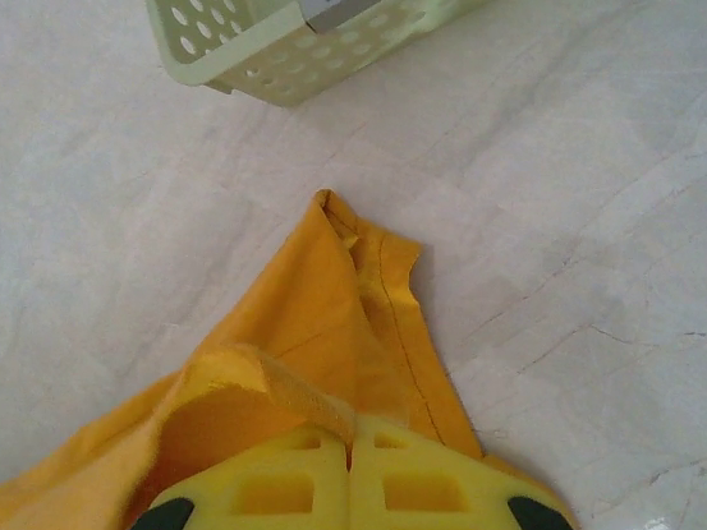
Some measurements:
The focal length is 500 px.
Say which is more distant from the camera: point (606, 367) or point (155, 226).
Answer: Point (155, 226).
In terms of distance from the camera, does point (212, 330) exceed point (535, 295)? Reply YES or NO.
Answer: YES.
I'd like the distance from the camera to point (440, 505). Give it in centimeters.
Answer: Roughly 7.0cm.
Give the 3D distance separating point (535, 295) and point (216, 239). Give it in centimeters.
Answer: Roughly 18.0cm.
